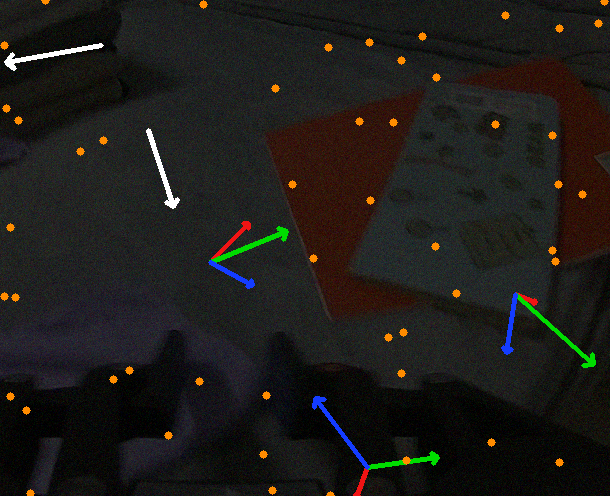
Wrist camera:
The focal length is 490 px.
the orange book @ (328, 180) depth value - 27.0 cm
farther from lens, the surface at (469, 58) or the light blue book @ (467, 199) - The surface at (469, 58)
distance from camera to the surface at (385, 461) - 6.6 cm
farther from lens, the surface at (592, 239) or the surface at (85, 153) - The surface at (85, 153)
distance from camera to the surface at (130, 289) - 20.2 cm
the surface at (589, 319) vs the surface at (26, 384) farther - The surface at (589, 319)
